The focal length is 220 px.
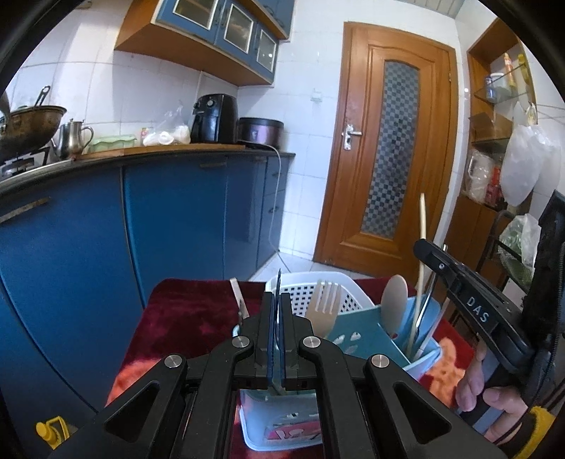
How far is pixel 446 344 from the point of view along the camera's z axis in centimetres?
27.4

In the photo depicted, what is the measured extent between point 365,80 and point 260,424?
164.4 cm

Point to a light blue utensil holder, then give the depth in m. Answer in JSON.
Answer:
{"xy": [356, 344], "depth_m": 0.178}

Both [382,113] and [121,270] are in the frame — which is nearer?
[121,270]

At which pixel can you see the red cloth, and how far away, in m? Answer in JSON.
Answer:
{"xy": [190, 311], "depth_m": 0.321}

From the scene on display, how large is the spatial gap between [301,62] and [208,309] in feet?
5.492

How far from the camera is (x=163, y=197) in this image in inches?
22.24

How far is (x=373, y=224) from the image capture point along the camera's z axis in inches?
56.46

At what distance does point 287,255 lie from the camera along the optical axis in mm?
1751

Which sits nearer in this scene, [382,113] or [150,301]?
[150,301]

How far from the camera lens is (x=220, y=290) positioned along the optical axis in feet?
1.260

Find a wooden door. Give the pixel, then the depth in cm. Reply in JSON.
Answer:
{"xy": [388, 148], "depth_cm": 121.3}

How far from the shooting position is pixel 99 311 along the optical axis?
406 millimetres

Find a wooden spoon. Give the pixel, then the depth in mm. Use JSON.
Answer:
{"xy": [392, 305], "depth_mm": 148}

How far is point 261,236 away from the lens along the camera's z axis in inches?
53.34

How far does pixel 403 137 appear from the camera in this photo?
3.766 ft

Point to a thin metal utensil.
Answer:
(279, 282)

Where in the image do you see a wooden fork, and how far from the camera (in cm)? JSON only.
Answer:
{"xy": [322, 307], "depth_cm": 14.9}

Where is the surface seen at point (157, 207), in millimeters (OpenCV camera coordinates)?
(-348, -99, 553)

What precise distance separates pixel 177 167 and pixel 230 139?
55.5 centimetres

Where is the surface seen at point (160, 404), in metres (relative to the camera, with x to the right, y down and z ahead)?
(-0.035, 0.048, 0.044)

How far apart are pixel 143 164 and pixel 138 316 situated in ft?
1.494

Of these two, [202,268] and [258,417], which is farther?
[202,268]
